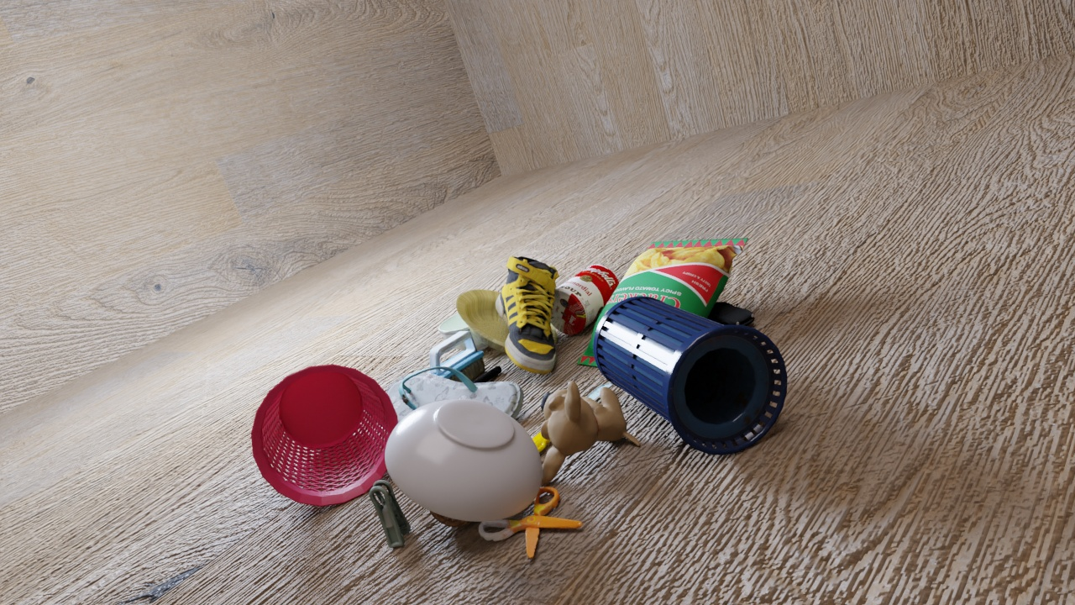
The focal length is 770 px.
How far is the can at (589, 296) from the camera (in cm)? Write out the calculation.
Edge pixels: (602, 265), (558, 331)
True size across the view ≈ 13.9 cm
Size in pixels = √((602 - 558)² + (331 - 265)²) = 79 px
Depth = focal length × true size / size in pixels = 770 × 13.9 / 79 = 135.5 cm
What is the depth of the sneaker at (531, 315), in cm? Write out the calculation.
Edge pixels: (527, 258), (526, 370)
True size across the view ≈ 18.3 cm
Size in pixels = √((527 - 526)² + (370 - 258)²) = 112 px
Depth = focal length × true size / size in pixels = 770 × 18.3 / 112 = 125.8 cm
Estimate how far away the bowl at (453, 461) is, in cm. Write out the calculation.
Edge pixels: (384, 461), (541, 461)
True size across the view ≈ 17.2 cm
Size in pixels = 541 - 384 = 157 px
Depth = focal length × true size / size in pixels = 770 × 17.2 / 157 = 84.4 cm
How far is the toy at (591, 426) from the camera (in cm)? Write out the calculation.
Edge pixels: (541, 482), (638, 441)
True size across the view ≈ 12.4 cm
Size in pixels = √((638 - 541)² + (482 - 441)²) = 105 px
Depth = focal length × true size / size in pixels = 770 × 12.4 / 105 = 90.9 cm
